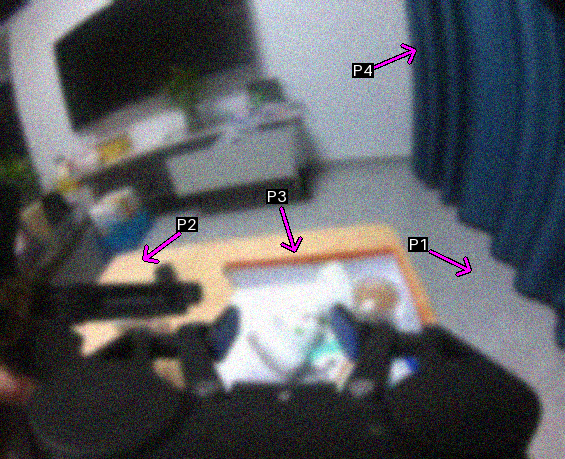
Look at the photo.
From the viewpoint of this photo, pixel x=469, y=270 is 78.8 cm away.
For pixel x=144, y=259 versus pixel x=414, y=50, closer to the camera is pixel x=144, y=259.
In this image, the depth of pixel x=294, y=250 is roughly 42.4 cm.
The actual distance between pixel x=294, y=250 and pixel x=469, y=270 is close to 76.1 cm.
